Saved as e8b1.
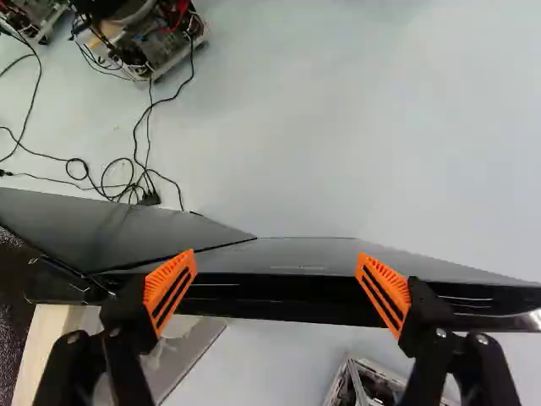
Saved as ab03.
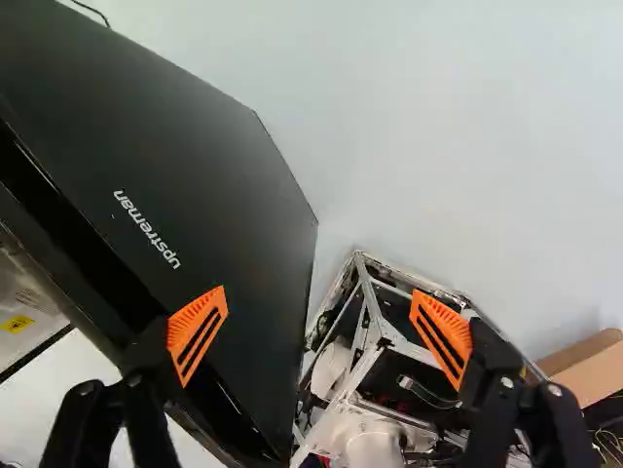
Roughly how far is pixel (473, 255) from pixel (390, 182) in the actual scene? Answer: 0.477 metres
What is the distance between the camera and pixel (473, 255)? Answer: 0.967 metres
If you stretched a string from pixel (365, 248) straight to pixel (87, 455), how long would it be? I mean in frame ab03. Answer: 0.921 metres
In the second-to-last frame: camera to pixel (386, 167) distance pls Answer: 0.962 metres
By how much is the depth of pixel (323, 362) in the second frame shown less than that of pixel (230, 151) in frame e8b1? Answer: 0.436 metres
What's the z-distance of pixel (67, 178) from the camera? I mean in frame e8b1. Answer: 1.238 metres
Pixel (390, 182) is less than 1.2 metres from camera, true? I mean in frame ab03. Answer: Yes
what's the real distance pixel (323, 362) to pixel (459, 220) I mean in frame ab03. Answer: 0.739 metres
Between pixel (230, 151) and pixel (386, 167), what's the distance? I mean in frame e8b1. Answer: 0.794 metres
